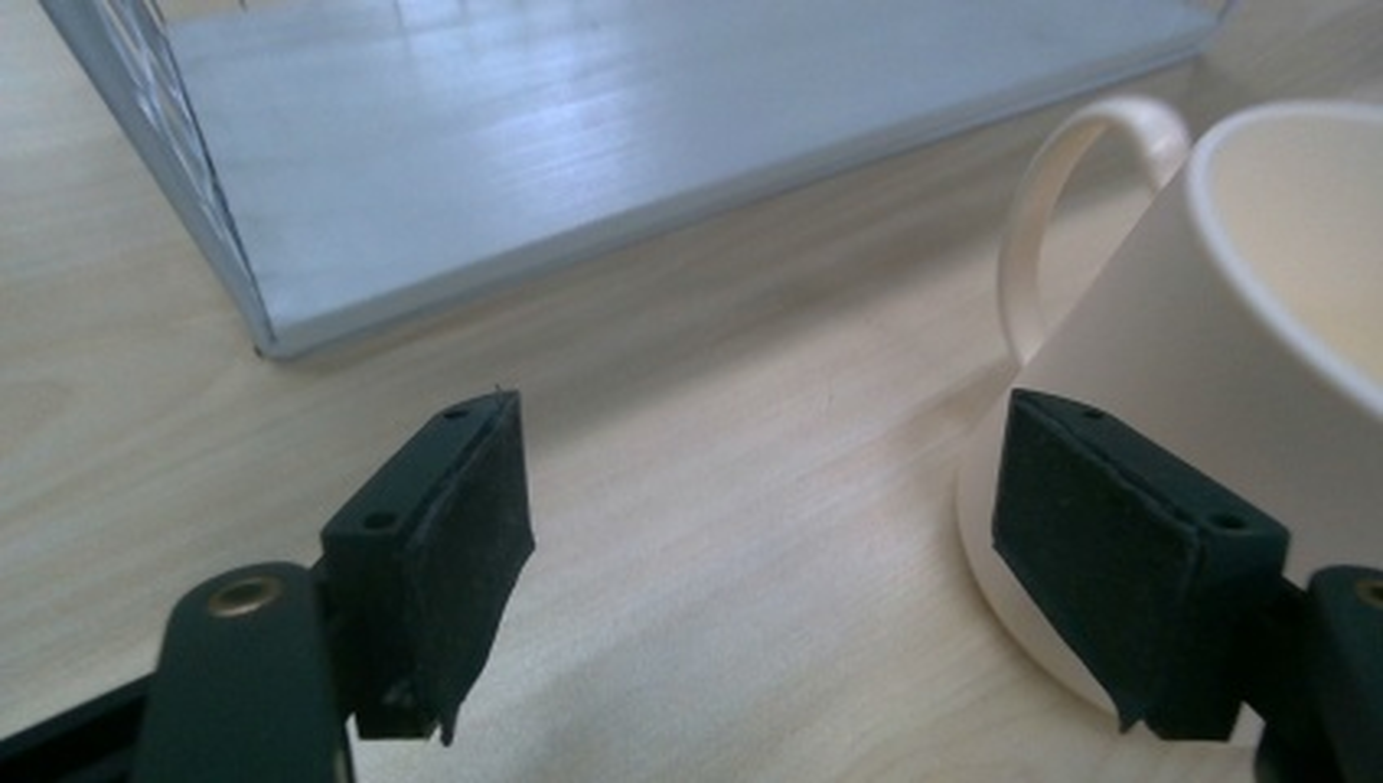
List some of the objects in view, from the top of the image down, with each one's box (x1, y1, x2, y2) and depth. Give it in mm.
gray metal tray: [46, 0, 1223, 359]; 201 mm
white cup: [956, 98, 1383, 708]; 90 mm

